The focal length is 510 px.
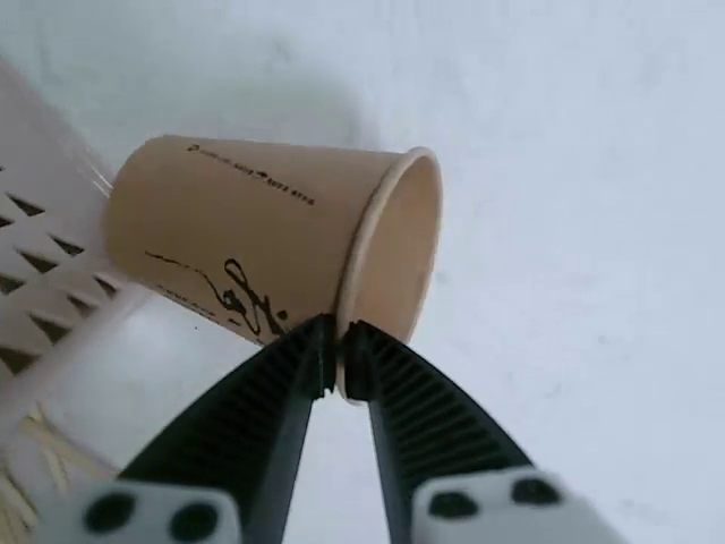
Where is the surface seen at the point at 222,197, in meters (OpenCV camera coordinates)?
(-0.043, -0.021, 0.146)

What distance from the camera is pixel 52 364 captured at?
5.57 inches

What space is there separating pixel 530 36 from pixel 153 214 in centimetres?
13.9

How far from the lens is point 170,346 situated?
0.719 ft

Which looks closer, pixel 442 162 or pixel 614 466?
pixel 442 162

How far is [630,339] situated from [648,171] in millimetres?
71

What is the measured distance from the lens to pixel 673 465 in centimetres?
23.9

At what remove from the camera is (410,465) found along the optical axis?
88 mm

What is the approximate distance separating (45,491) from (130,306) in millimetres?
124

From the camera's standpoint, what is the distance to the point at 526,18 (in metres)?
0.177

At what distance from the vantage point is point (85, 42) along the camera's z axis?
17.9 cm

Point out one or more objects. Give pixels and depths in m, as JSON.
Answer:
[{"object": "fallen cup", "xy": [266, 243], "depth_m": 0.139}]

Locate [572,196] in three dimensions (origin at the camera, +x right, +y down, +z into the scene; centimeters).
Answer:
(7.7, -2.9, 19.7)

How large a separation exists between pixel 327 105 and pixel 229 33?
0.041m

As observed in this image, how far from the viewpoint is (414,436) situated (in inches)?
3.73

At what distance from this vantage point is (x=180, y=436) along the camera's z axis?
91mm

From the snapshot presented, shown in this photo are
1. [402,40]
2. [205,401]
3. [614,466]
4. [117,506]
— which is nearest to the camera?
[117,506]

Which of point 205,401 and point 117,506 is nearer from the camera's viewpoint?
point 117,506
